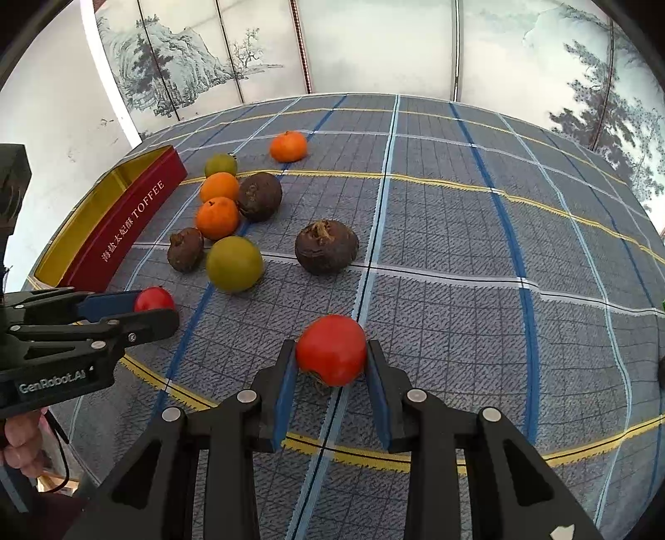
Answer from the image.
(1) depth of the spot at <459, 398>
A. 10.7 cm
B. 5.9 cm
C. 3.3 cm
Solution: A.
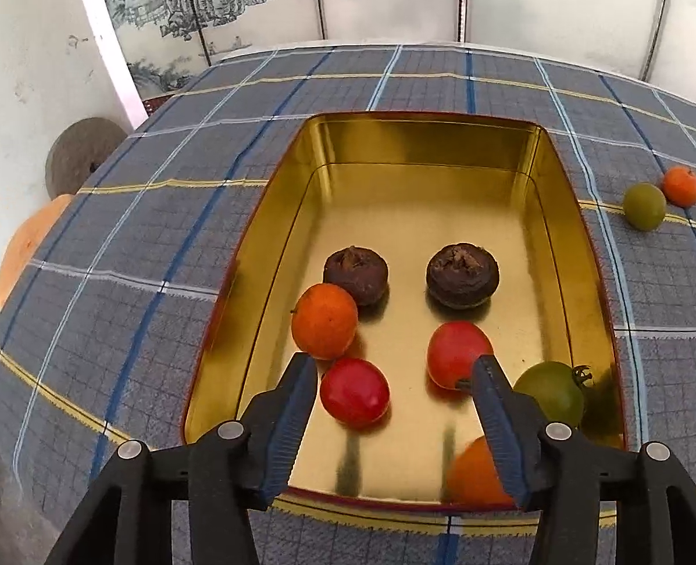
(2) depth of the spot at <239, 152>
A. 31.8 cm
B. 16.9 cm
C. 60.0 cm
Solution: A.
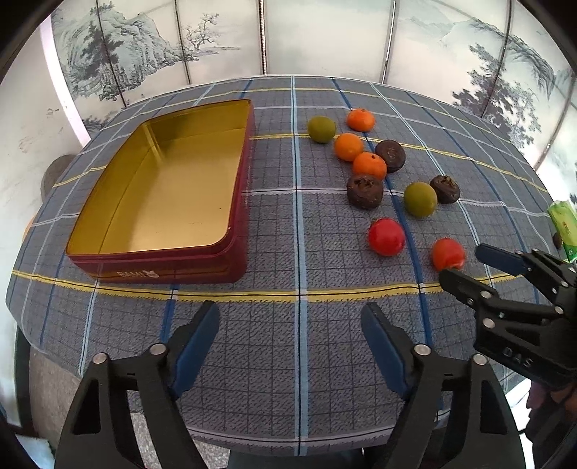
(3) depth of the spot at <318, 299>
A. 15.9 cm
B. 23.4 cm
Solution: A.
